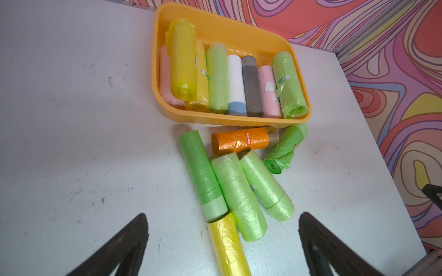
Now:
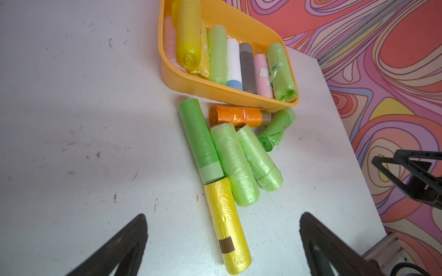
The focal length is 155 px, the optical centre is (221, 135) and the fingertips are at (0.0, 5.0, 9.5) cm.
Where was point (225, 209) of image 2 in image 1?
[229, 250]
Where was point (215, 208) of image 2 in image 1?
[219, 249]
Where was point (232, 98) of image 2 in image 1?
[235, 123]
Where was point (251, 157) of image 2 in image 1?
[256, 186]
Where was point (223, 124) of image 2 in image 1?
[224, 156]
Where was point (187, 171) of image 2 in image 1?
[189, 206]
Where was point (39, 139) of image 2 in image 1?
[49, 192]
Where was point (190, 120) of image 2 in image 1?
[190, 154]
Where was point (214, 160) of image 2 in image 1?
[217, 195]
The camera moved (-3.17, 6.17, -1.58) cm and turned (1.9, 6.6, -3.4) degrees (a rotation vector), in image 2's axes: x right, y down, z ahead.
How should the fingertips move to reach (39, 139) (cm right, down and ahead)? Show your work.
Same point in image 1: (49, 192)
Lens distortion: small, but non-square pixels can throw off triangulation
Depth by eye ≈ 20.0 cm
Right of the camera ≈ -23.7 cm
Down from the camera ≈ 0.5 cm
Offset = (right, down, depth) - fingertips = (-23.7, 0.5, 20.0) - (0.0, 5.0, 9.5) = (-23.7, -4.5, 10.5) cm
Between the fingers? no
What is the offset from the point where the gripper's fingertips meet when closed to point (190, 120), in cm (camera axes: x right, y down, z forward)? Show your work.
Same point in image 1: (190, 154)
Lens distortion: small
With the camera's turn undone = (190, 154) rotated by (-1.9, -6.6, 3.4) degrees = (169, 157)
Shift in y = 157 - 120 = 37 px
Pixels from centre = 157 - 135 = 22 px
Depth = (focal length · move down - pixels from centre · move ahead) / shift = (155 · 6.17 - 22 · (-1.58)) / 37 = (956.35 - (-34.76)) / 37 = 991.11 / 37 = 26.8 cm
Right of the camera = (x - centre x) · depth / focal length = (190 - 221) · 26.8 / 155 = -5.4 cm
Down from the camera = (y - centre y) · depth / focal length = (120 - 135) · 26.8 / 155 = -2.6 cm
Offset = (right, down, depth) - fingertips = (-5.4, -2.6, 26.8) - (0.0, 5.0, 9.5) = (-5.4, -7.6, 17.3) cm
Between the fingers? no
